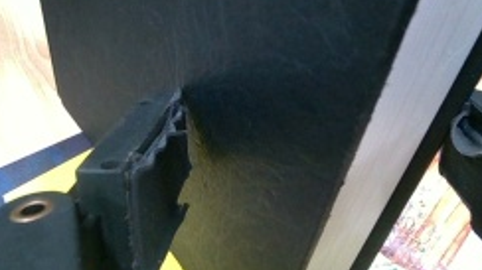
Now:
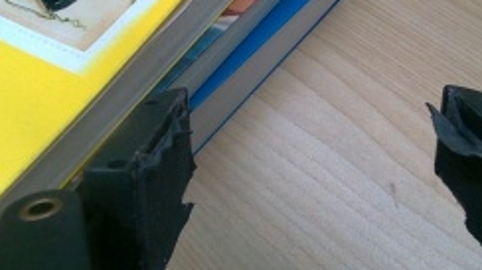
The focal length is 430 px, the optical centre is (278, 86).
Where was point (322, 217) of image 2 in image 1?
out of view
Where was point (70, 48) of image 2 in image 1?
out of view
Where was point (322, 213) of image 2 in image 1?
out of view
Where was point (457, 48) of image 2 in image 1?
out of view
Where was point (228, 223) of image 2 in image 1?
out of view
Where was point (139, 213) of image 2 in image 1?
on the gripper
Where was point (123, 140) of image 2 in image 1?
on the gripper
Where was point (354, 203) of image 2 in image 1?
out of view
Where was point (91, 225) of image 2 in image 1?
on the gripper
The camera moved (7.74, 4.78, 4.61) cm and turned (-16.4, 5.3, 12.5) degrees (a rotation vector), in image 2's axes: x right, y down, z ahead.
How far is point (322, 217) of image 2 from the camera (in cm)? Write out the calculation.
Match in image 1: out of view, so can't triangulate
Estimated depth ≈ 15.3 cm
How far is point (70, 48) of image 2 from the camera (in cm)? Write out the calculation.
Match in image 1: out of view, so can't triangulate
Estimated depth ≈ 10.0 cm
